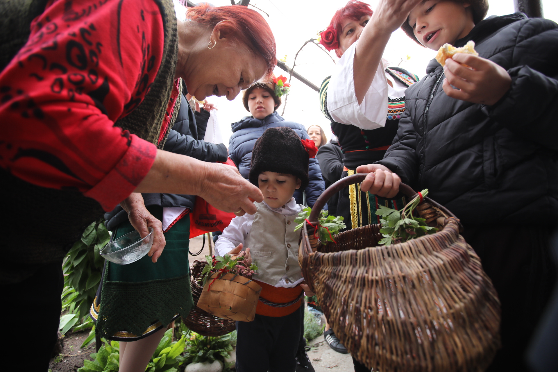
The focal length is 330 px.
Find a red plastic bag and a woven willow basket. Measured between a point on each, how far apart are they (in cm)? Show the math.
Red plastic bag: pixel (208, 216), depth ≈ 111.1 cm
Woven willow basket: pixel (201, 316), depth ≈ 112.0 cm
Gap in the image plane ≈ 34.1 cm
Depth gap = 112.0 − 111.1 = 0.9 cm
Straight-line distance = √(gap in the image plane² + depth gap²) = √(34.1² + 0.9²) = 34.1 cm
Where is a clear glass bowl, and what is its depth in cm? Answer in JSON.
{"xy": [128, 248], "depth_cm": 83.8}
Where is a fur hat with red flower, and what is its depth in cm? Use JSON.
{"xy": [282, 154], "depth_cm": 117.2}
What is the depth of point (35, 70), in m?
0.473
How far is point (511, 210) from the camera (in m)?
0.695
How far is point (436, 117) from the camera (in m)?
0.845
